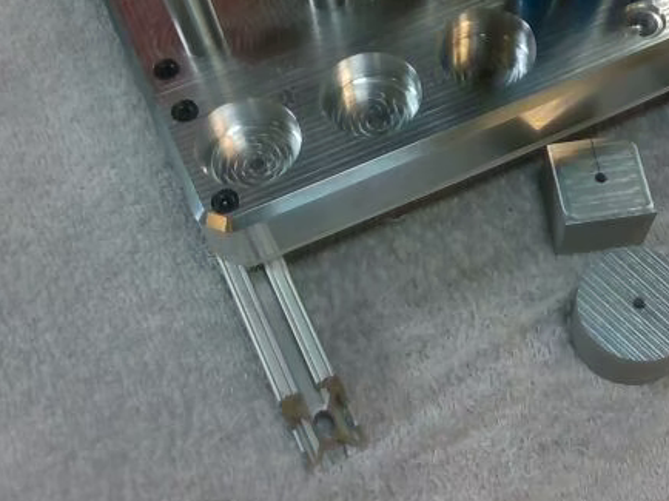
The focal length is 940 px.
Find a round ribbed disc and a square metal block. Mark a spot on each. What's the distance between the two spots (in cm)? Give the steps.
Round ribbed disc: at (637, 302), depth ≈ 37.0 cm
Square metal block: at (600, 202), depth ≈ 38.9 cm
Offset across the image ≈ 4.3 cm
Depth offset = 38.9 - 37.0 = 1.9 cm
Straight-line distance = sqrt(offset across the image^2 + depth offset^2) = sqrt(4.3^2 + 1.9^2) = 4.7 cm
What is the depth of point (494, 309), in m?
0.399
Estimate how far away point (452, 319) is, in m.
0.397
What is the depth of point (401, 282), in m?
0.404
